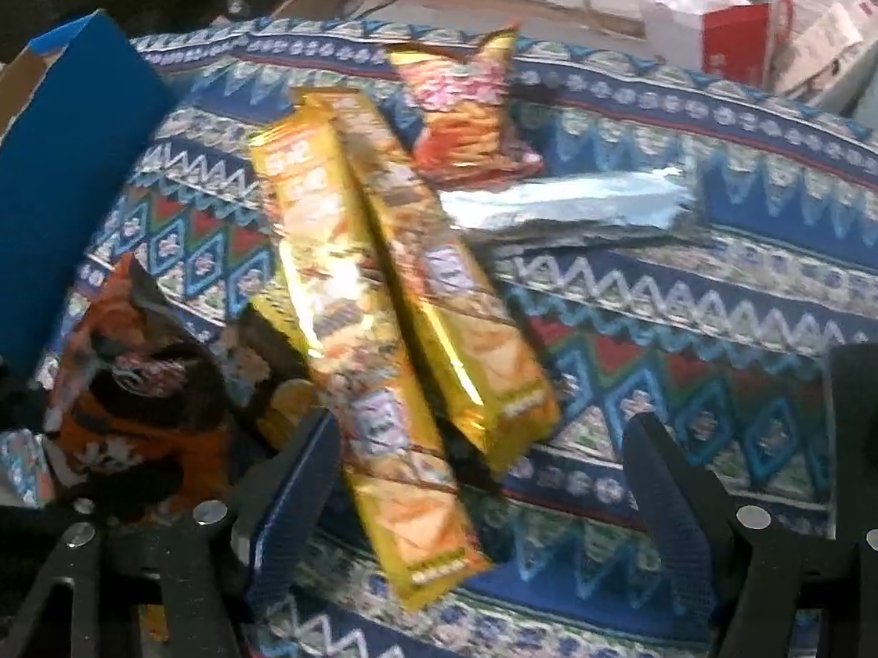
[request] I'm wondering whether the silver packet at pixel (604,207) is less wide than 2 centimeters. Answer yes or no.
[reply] No
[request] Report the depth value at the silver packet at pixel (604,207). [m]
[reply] 0.219 meters
